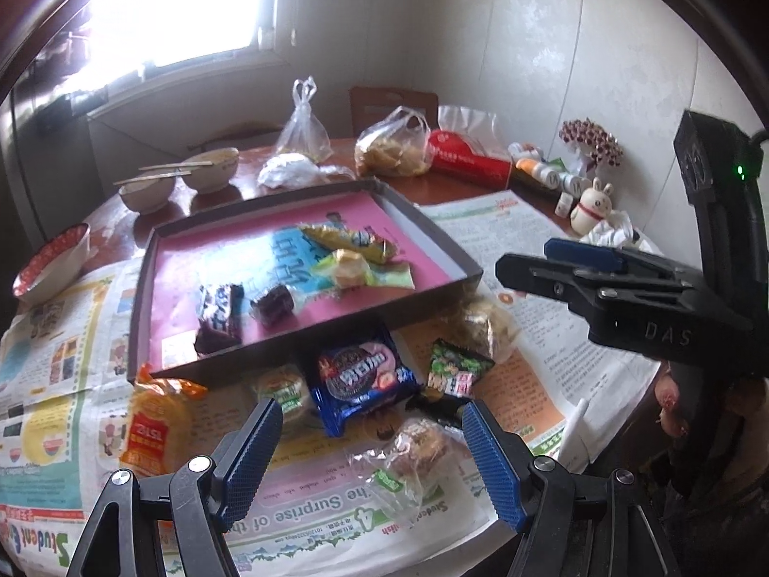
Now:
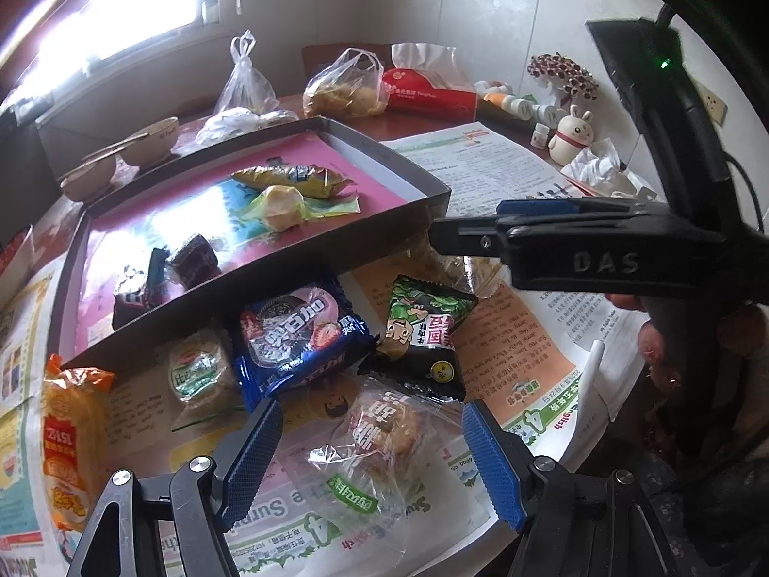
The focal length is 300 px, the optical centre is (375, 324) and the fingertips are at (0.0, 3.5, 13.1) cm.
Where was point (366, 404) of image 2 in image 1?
[406, 426]
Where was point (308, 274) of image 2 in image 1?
[369, 329]
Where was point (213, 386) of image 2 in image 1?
[298, 408]
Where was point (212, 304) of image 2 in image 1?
[295, 345]
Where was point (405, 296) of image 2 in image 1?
[442, 355]
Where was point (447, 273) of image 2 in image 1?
[474, 340]
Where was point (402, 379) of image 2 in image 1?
[437, 416]
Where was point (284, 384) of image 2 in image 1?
[355, 412]
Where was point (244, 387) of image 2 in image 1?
[321, 411]
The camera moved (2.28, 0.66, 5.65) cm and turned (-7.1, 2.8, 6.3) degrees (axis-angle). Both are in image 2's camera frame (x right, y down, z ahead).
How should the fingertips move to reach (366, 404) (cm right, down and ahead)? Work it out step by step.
Same point in image 1: (406, 426)
Lens distortion: too large to triangulate
Depth by eye: about 12.0 cm
Right of the camera = (x - centre x) * depth / focal length = (366 - 375) * 12.0 / 300 = -0.4 cm
Down from the camera = (y - centre y) * depth / focal length = (404 - 324) * 12.0 / 300 = 3.2 cm
From the fingertips = (right, down, depth) - fingertips = (-0.4, 3.2, 12.0) - (0.0, 3.5, 13.1) = (-0.4, -0.3, -1.1) cm
Between the fingers? yes
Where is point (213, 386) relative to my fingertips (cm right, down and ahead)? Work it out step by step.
Same point in image 1: (298, 408)
Lens distortion: too large to triangulate
Depth by eye: about 12.0 cm
Right of the camera: about -7.4 cm
Down from the camera: about 2.8 cm
From the fingertips = (right, down, depth) - fingertips = (-7.4, 2.8, 12.0) - (0.0, 3.5, 13.1) = (-7.4, -0.7, -1.1) cm
Between the fingers? no
